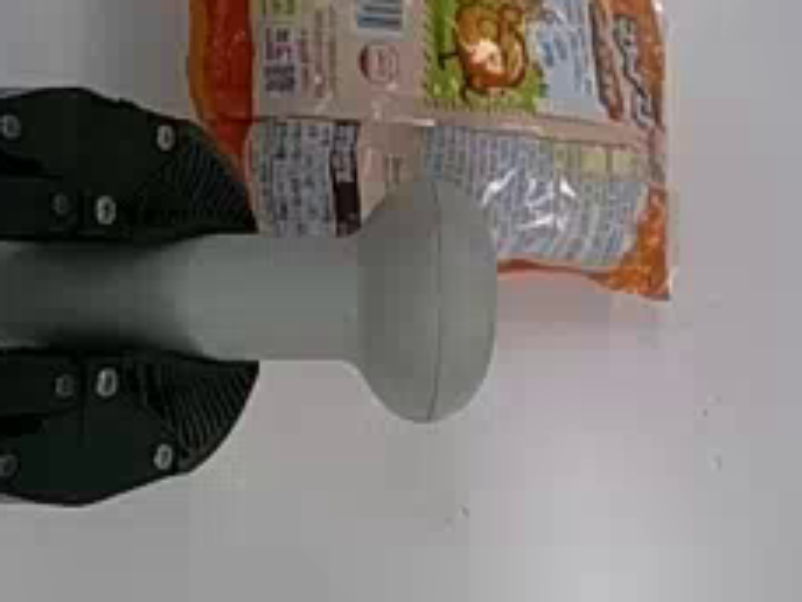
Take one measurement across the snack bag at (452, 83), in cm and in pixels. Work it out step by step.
Real span ≈ 20.7 cm
Endpoints: (194, 40), (664, 120)
Apparent span = √((664 − 194)² + (120 − 40)²) = 477 px
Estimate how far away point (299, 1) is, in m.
0.266
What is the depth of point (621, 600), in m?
0.399
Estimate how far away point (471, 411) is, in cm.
36.1
